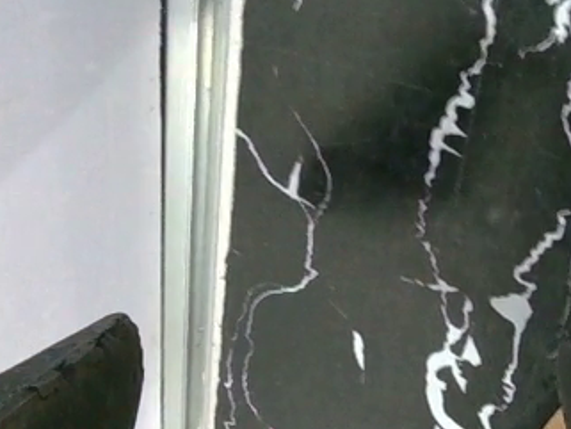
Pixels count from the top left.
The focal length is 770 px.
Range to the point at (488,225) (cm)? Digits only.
14.3
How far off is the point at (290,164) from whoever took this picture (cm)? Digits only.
16.1
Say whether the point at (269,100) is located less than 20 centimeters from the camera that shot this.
yep
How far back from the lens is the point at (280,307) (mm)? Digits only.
180
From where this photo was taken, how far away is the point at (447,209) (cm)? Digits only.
14.7
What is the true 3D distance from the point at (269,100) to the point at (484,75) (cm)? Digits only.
4.5
